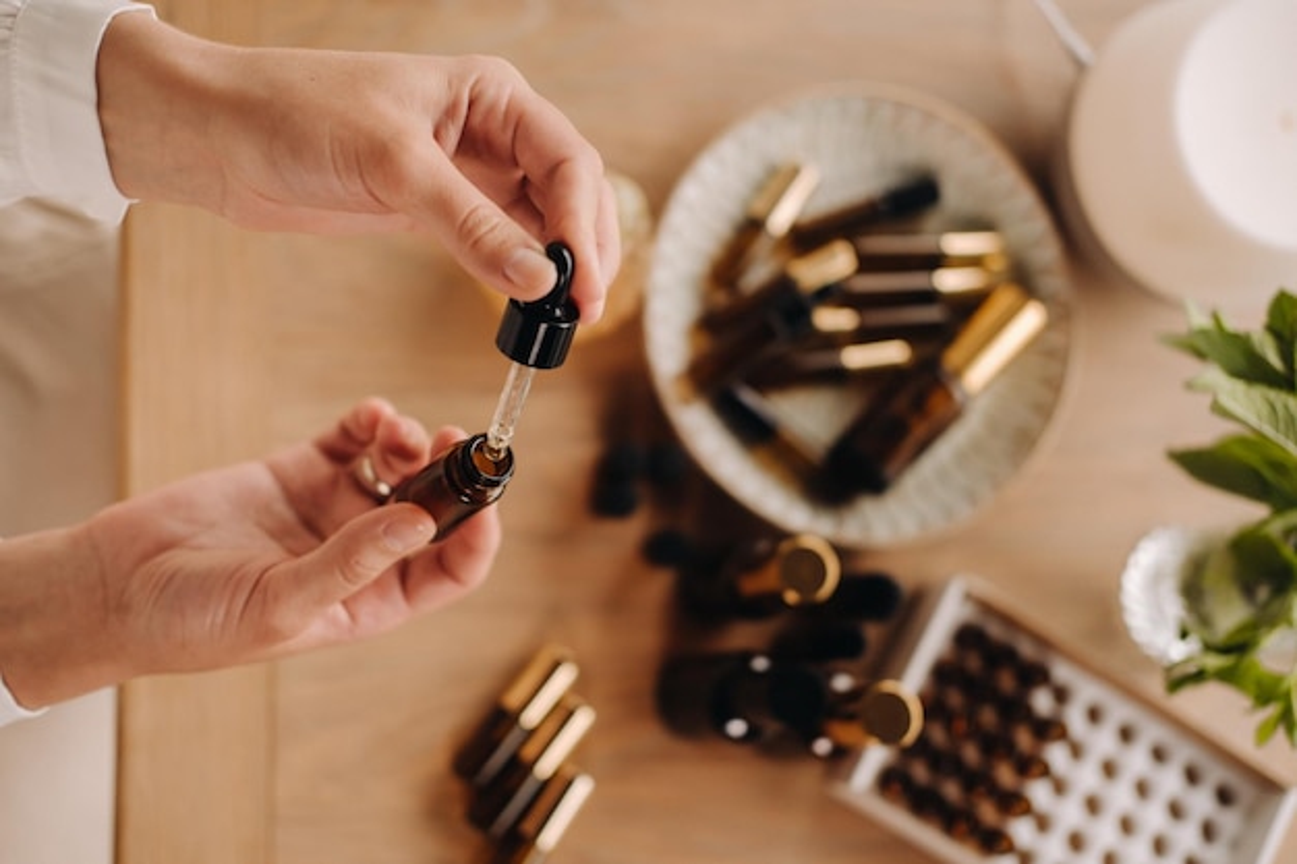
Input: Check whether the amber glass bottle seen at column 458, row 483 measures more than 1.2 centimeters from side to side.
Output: yes
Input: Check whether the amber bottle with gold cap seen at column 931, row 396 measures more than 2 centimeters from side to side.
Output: yes
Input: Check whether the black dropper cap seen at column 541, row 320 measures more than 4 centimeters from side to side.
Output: no
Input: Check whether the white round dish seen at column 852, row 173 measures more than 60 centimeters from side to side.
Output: no
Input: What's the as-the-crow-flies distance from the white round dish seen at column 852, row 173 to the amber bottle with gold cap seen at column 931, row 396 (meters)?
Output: around 0.130 meters
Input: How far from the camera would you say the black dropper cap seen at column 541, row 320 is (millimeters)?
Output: around 662 millimeters
